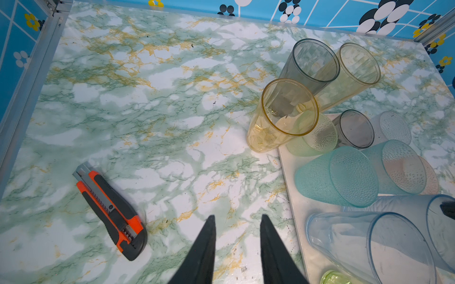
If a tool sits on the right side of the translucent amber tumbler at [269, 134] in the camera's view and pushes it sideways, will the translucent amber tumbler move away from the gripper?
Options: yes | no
no
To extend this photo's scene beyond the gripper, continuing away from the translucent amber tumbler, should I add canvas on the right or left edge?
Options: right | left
left
